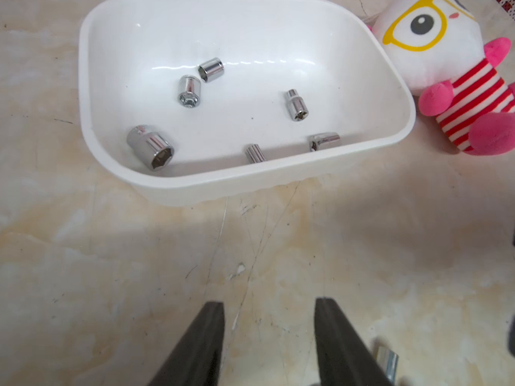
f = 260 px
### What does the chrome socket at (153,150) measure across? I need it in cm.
The chrome socket at (153,150) is approximately 2.3 centimeters in width.

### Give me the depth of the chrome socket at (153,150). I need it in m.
From the viewpoint of this photo, the chrome socket at (153,150) is 0.193 meters away.

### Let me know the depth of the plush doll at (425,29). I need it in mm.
The depth of the plush doll at (425,29) is 263 millimeters.

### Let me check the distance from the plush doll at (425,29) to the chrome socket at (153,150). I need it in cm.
The distance separating the plush doll at (425,29) and the chrome socket at (153,150) is roughly 28.3 centimeters.

